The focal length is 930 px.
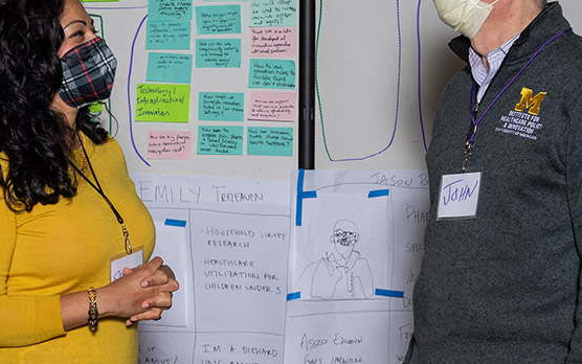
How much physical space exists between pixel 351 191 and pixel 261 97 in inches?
14.2

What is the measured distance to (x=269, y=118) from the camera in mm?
2573

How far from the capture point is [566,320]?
1.53 metres

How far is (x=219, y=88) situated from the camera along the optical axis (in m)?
2.58

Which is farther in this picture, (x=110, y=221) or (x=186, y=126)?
(x=186, y=126)

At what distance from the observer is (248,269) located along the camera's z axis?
259 cm

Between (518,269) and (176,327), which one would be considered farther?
(176,327)

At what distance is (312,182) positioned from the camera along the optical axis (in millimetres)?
2572

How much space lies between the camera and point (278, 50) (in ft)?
8.42

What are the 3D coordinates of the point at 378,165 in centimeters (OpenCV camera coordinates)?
(24, -5, 258)

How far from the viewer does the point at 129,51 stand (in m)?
2.57

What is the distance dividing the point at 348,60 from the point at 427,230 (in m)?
0.95

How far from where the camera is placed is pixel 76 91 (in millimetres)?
1670

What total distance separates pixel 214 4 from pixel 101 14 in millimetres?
315

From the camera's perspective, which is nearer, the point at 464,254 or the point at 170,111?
the point at 464,254

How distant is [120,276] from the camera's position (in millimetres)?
1670

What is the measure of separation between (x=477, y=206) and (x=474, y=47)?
1.08 feet

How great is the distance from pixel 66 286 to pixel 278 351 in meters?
1.08

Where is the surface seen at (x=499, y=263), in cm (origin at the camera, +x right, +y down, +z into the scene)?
(35, 14, 155)

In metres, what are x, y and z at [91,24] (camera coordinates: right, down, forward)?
(-0.37, -0.29, 1.72)

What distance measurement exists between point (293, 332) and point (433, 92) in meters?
0.77
